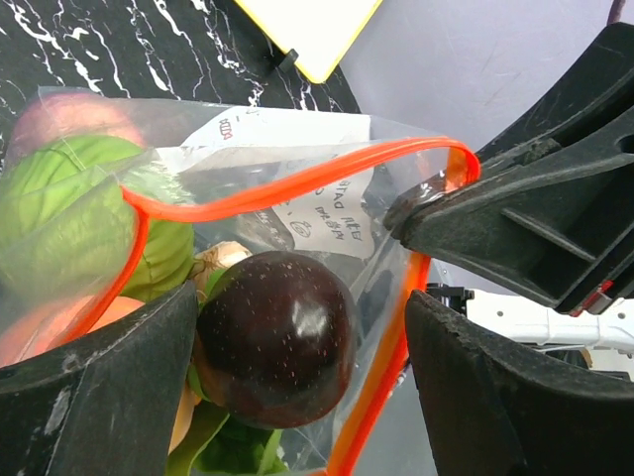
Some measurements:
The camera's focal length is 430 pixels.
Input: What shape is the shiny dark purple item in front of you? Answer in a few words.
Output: Rounded, almost like a ball
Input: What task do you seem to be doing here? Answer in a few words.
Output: Bagging or unbagging produce
Input: Work out how far the surface at (610, 119) is from the surface at (567, 142). Use millimetres. Number only.
Output: 21
Input: From the surface at (543, 133), how far is the dark purple eggplant at pixel (278, 338)? Use millimetres. Number only.
Output: 119
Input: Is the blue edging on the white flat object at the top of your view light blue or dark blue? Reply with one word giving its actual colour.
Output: Yellow
Input: Check which of the dark purple eggplant at pixel (278, 338) and the surface at (376, 69) is farther from the camera.
Output: surface at (376, 69)
